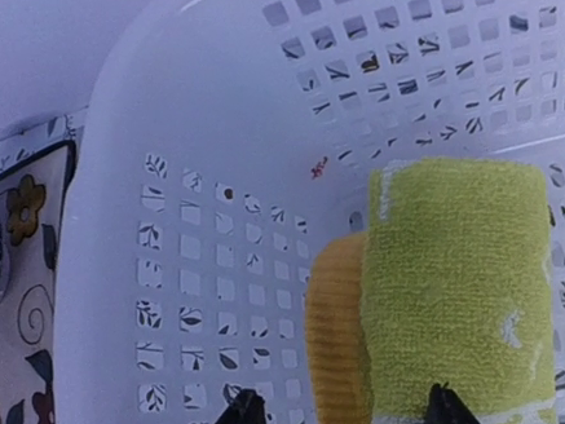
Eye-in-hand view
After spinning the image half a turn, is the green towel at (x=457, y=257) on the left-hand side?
Yes.
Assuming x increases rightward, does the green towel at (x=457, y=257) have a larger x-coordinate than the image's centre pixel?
Yes.
